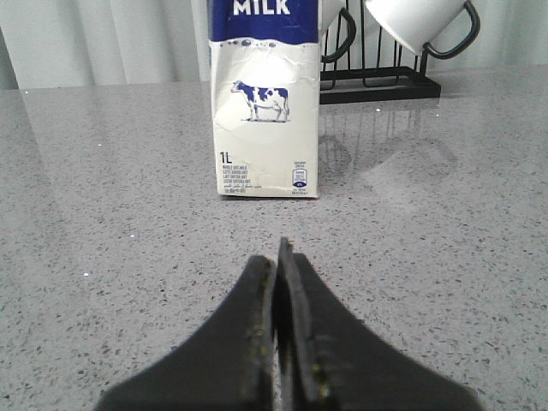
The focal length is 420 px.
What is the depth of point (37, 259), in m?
0.260
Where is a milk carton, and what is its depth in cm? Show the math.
Pixel: (263, 40)
Edge pixels: (211, 98), (318, 98)
Size in pixels = 318 - 211 = 107 px
Physical size: about 7.1 cm
Depth = focal length * physical size / size in pixels = 420 * 7.1 / 107 = 27.9 cm
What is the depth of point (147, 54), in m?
0.672
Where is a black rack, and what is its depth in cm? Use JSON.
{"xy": [392, 81], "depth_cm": 62.1}
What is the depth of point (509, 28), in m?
0.696
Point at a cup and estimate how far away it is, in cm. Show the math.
Pixel: (413, 21)
Edge pixels: (385, 29), (479, 29)
Size in pixels = 479 - 385 = 94 px
Physical size: about 10.1 cm
Depth = focal length * physical size / size in pixels = 420 * 10.1 / 94 = 45.1 cm
